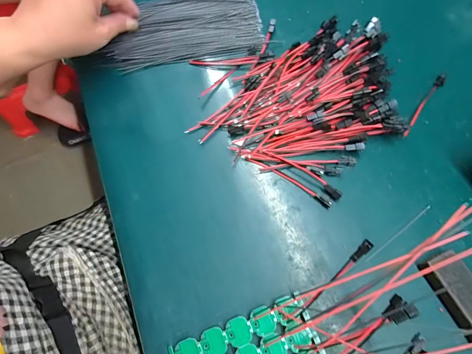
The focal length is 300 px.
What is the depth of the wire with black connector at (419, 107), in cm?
33.6
